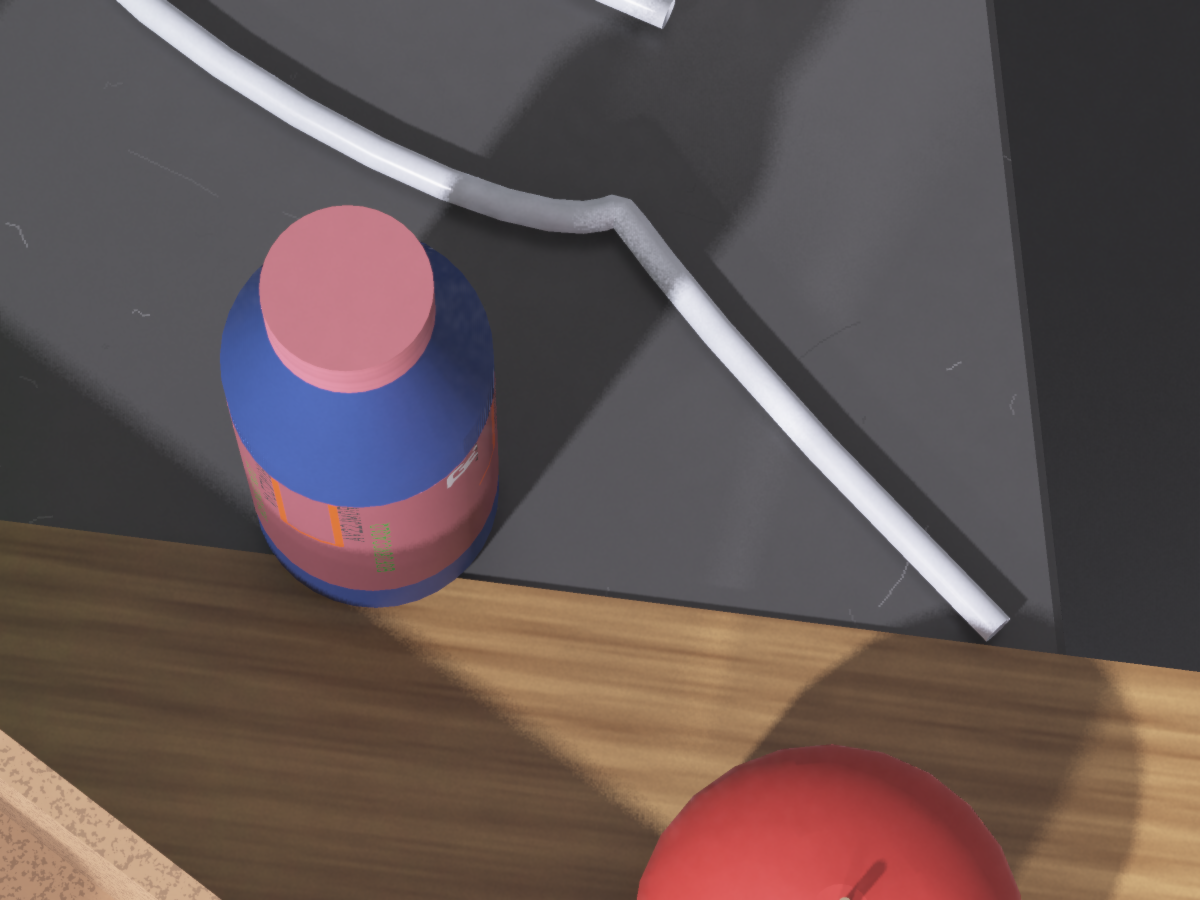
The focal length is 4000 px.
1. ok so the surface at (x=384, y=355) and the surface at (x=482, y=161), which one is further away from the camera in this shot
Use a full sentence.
Of the surface at (x=384, y=355) and the surface at (x=482, y=161), the more distant from the viewpoint is the surface at (x=482, y=161).
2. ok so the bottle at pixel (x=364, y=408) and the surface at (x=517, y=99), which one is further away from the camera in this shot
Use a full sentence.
Of the bottle at pixel (x=364, y=408) and the surface at (x=517, y=99), the more distant from the viewpoint is the surface at (x=517, y=99).
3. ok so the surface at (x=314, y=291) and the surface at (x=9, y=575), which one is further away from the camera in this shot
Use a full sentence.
Of the surface at (x=314, y=291) and the surface at (x=9, y=575), the more distant from the viewpoint is the surface at (x=9, y=575).
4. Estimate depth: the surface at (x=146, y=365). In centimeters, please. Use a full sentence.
Measured from the camera, the surface at (x=146, y=365) is 82.4 cm away.
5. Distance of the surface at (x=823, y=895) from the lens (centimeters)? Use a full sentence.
The surface at (x=823, y=895) appears at a camera distance of 72.5 cm.
